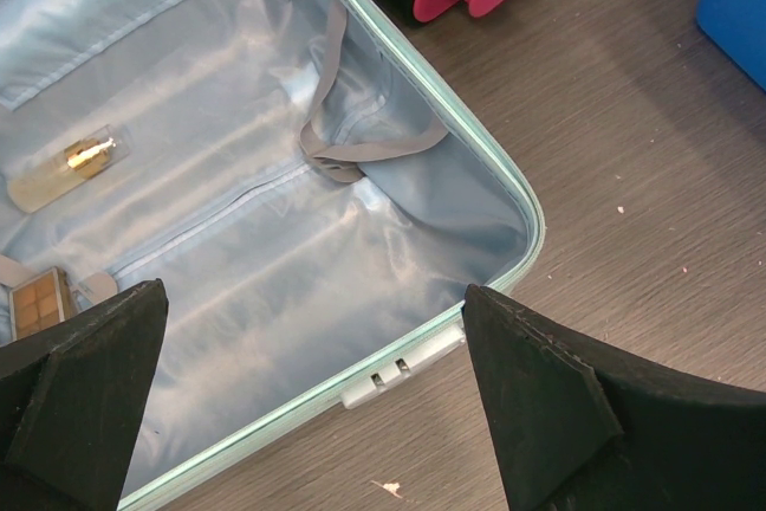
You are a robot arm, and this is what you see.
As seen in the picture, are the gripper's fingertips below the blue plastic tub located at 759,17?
Yes.
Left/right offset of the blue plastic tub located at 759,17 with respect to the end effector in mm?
332 mm right.
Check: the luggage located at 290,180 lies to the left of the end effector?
Yes.
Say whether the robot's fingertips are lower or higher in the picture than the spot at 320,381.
Higher.
